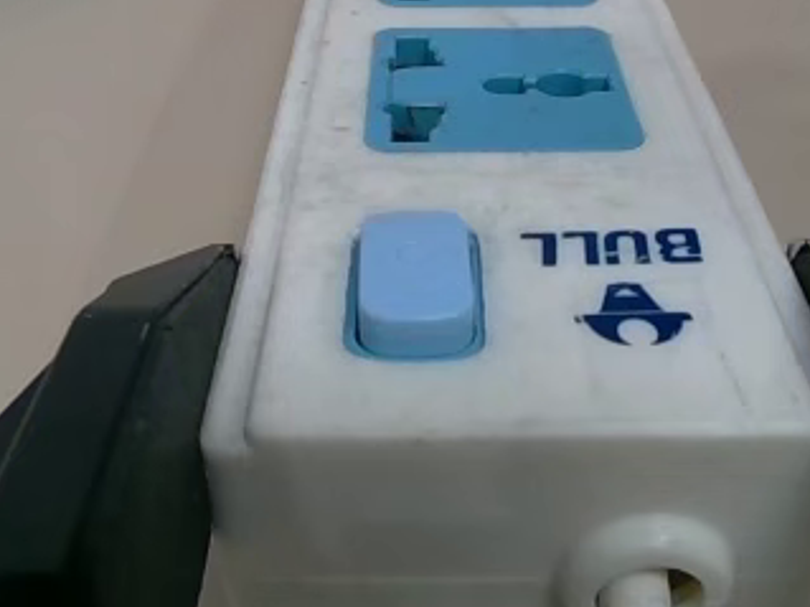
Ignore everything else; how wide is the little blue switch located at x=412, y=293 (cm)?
1.2 cm, roughly.
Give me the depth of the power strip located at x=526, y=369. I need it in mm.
Close to 88 mm.
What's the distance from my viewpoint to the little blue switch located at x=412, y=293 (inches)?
About 3.6 in.
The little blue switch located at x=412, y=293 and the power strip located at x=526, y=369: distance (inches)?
It comes to 0.5 in.
